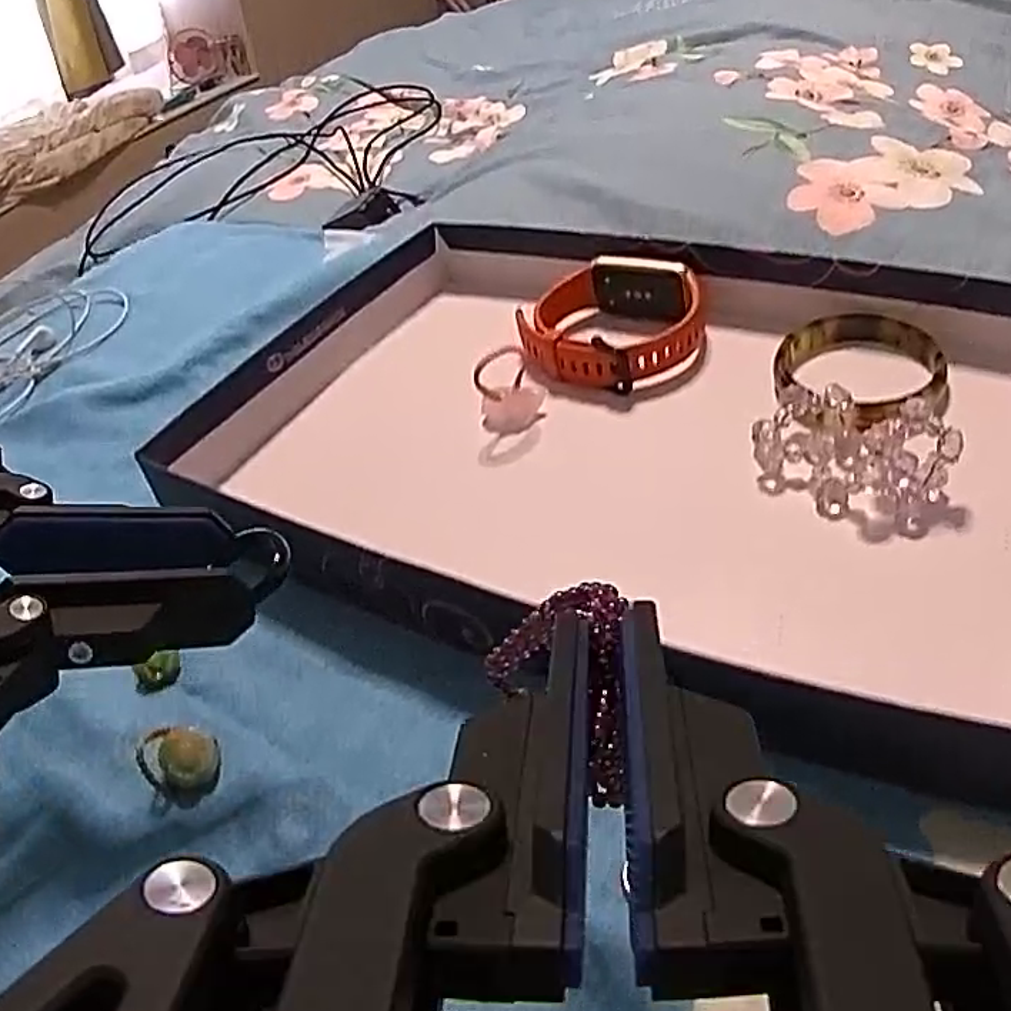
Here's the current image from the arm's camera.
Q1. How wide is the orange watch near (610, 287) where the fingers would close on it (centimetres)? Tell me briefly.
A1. The orange watch near (610, 287) is approximately 7.1 centimetres in width.

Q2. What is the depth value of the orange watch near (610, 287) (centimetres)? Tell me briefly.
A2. Along the camera's viewing axis, the orange watch near (610, 287) is 35.3 centimetres out.

